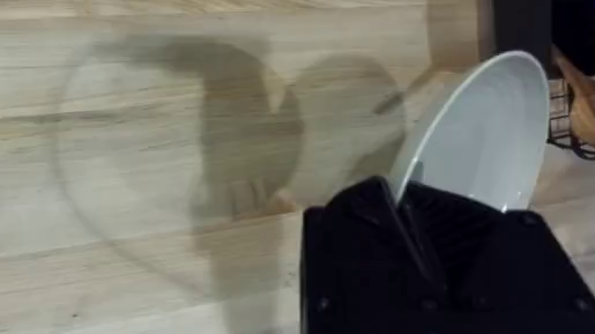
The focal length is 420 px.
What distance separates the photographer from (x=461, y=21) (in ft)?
1.720

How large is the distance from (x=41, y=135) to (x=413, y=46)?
42.3 centimetres

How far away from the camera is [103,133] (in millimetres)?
432

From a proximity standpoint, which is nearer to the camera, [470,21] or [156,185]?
[156,185]

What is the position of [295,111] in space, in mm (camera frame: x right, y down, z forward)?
(-3, -64, 483)

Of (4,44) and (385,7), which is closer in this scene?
(4,44)

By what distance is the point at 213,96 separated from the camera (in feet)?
1.498

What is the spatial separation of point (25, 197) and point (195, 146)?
0.175 m

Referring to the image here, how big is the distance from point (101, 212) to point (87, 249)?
4.2 centimetres

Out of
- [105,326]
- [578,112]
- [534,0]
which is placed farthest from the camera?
[105,326]

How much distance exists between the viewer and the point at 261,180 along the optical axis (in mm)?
482

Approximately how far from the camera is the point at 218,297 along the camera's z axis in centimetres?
48.6

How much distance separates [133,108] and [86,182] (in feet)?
0.298

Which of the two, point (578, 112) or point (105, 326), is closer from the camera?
point (578, 112)

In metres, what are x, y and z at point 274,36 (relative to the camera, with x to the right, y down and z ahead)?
(-0.026, -0.145, 0.466)

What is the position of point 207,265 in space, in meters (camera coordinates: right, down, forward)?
(-0.103, 0.112, 0.478)

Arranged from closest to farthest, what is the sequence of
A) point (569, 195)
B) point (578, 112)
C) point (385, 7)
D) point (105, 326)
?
point (578, 112) < point (105, 326) < point (385, 7) < point (569, 195)

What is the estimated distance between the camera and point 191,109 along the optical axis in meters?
0.452

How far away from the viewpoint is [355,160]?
0.509 metres

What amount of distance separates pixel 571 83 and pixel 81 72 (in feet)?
1.556

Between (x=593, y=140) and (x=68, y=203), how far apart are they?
1.605 feet

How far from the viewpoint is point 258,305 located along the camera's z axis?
50.0 cm

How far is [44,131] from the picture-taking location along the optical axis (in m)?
0.417
